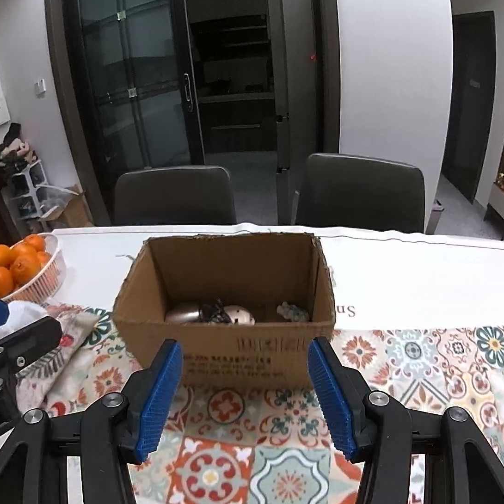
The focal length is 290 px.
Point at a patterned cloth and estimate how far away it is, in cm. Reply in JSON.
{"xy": [251, 456], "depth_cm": 28.8}
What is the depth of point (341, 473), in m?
0.257
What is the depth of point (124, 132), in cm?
146.1
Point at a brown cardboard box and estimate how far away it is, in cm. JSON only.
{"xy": [256, 272], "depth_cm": 40.7}
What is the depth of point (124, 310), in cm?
30.4
